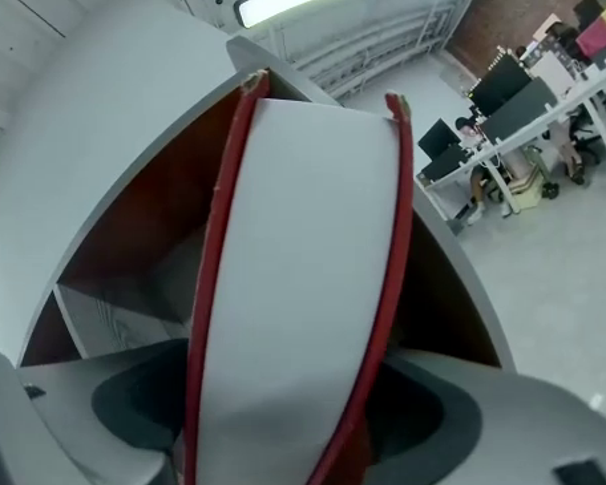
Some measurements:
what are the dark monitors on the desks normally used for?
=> They're normally used to display a computer's output.
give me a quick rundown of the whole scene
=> A wrist or gripper camera looks at a white panel with worn red edges, held between gray and black jaws in front of an open cabinet or shelf. The view is tilted, with a white wall and a lit ceiling fixture above. On the right is an office area with desks, monitors and people sitting.
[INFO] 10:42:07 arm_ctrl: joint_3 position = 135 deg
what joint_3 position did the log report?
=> 135 deg
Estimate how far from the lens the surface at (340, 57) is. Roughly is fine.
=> 205 cm
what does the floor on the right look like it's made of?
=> It looks like a smooth, pale hard surface, maybe polished concrete or coated flooring.
